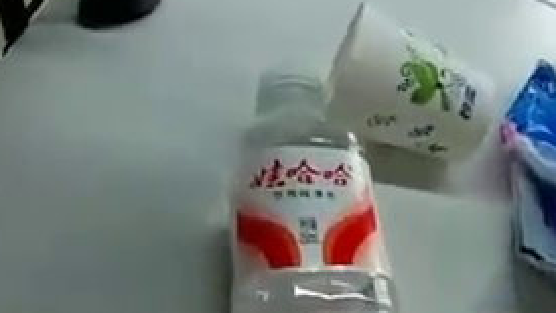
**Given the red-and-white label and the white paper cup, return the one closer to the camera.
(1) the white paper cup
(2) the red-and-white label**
(2)

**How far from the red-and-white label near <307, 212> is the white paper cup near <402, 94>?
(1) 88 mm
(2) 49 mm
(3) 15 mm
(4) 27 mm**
(1)

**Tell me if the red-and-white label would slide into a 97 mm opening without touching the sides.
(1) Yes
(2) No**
(1)

